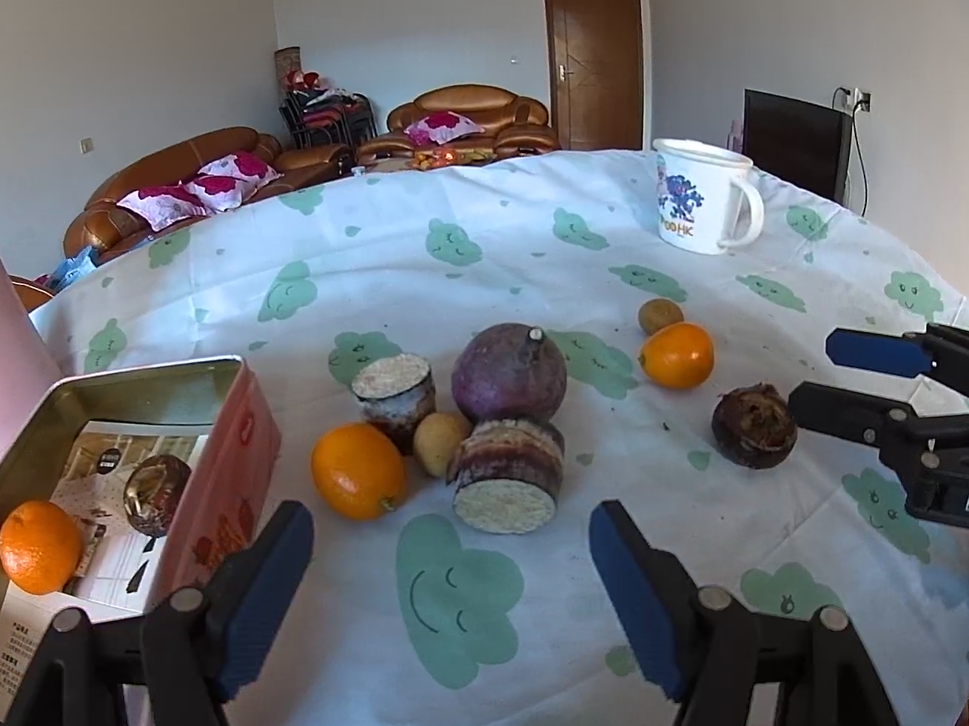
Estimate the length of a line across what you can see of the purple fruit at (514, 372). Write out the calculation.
Real span ≈ 4.9 cm
Edge pixels: (452, 372), (566, 372)
Apparent span = 566 − 452 = 114 px
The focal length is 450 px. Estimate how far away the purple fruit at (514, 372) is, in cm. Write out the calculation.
Distance from the camera = focal length × real span / apparent span = 450 × 4.9 / 114 = 19.3 cm
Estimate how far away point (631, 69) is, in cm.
314.0
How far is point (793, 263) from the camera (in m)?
0.33
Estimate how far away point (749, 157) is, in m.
1.45
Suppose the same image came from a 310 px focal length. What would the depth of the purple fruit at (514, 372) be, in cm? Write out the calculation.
Distance from the camera = focal length × real span / apparent span = 310 × 4.9 / 114 = 13.3 cm
